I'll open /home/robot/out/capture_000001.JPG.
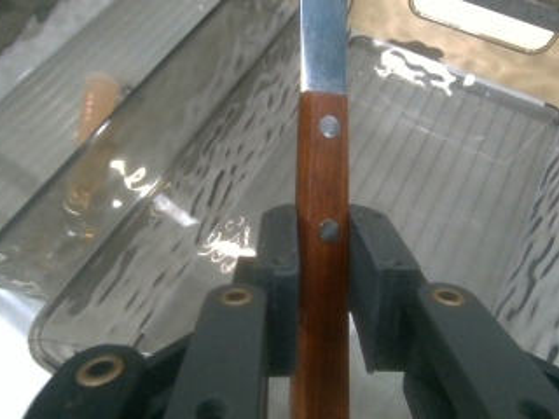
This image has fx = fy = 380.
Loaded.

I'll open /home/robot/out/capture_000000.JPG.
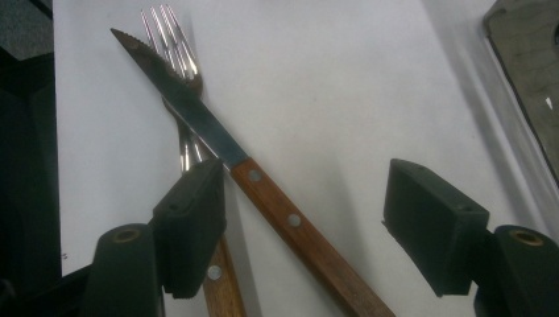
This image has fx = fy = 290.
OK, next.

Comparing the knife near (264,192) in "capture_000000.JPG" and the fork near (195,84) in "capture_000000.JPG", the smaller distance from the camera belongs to the knife.
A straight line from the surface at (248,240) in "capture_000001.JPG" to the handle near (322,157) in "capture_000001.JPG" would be 12 centimeters long.
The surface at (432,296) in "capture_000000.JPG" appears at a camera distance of 13 centimeters.
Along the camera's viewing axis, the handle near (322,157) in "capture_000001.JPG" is 10 centimeters out.
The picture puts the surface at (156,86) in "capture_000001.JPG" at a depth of 17 centimeters.
